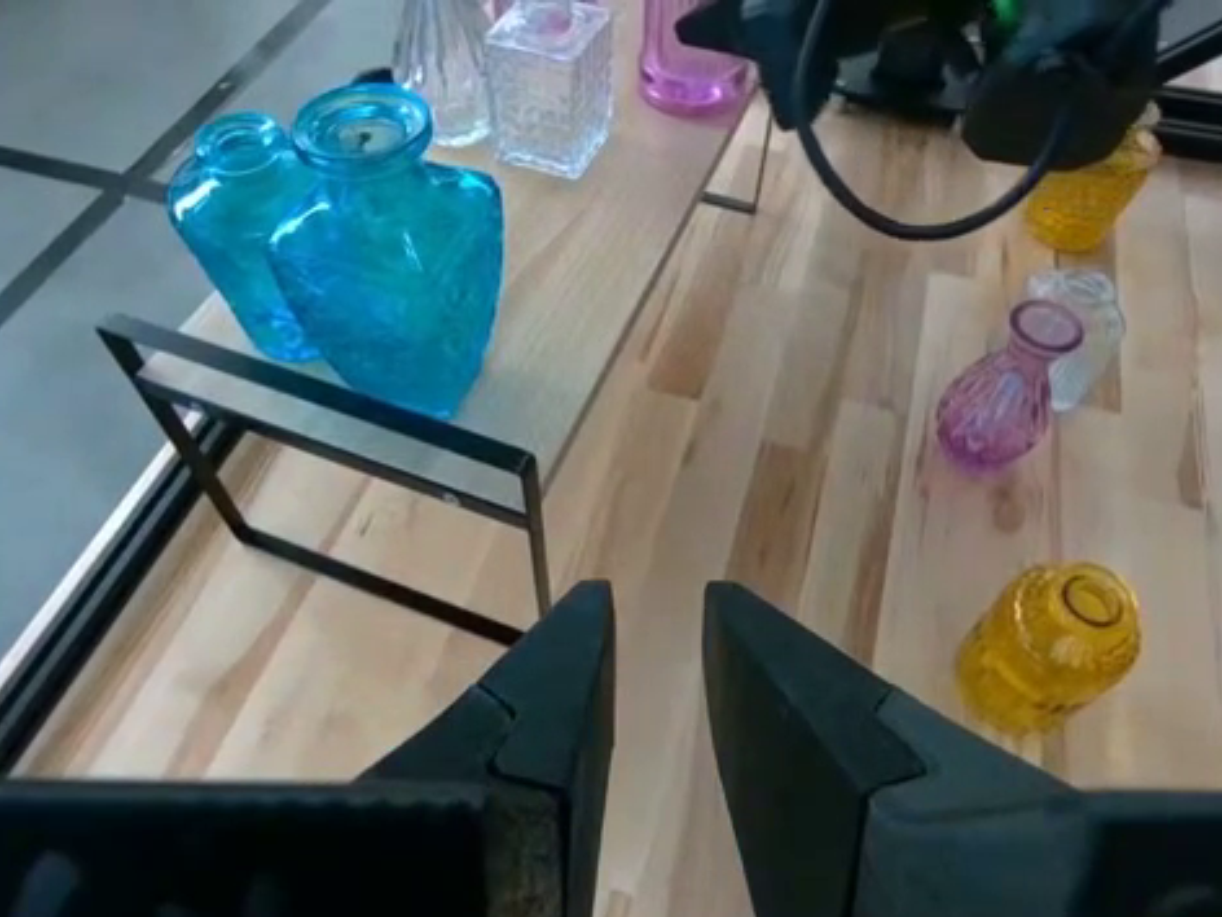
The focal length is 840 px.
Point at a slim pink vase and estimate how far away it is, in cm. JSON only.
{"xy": [992, 415], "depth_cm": 47.6}
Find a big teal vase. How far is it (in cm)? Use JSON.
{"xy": [389, 242], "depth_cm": 28.3}
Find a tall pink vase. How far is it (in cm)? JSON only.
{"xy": [695, 81], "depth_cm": 47.4}
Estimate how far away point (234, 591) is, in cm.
47.6
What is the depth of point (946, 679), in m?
0.44
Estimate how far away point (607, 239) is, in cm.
42.5
